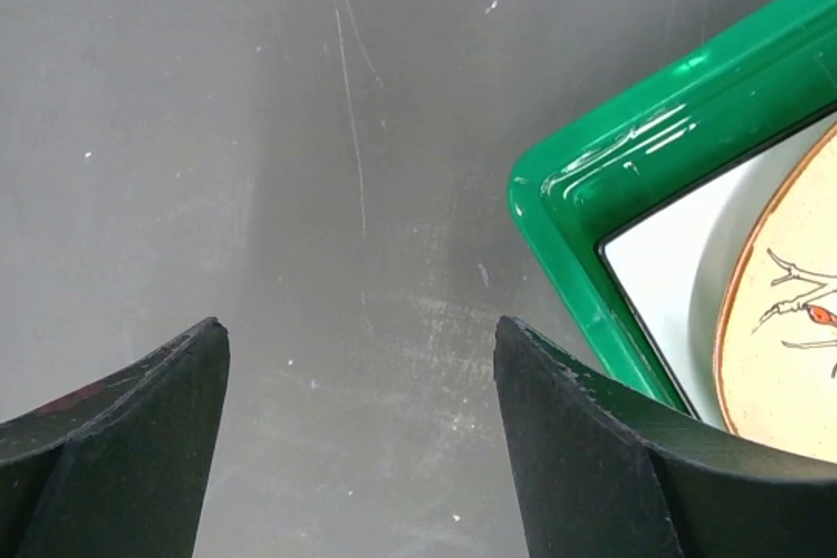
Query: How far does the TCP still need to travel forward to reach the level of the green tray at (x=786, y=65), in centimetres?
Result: 12.3cm
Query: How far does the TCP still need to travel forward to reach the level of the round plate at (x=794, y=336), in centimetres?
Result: 3.5cm
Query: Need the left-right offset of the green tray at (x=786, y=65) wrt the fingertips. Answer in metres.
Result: Right 0.164m
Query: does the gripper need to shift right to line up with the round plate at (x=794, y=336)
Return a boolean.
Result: True
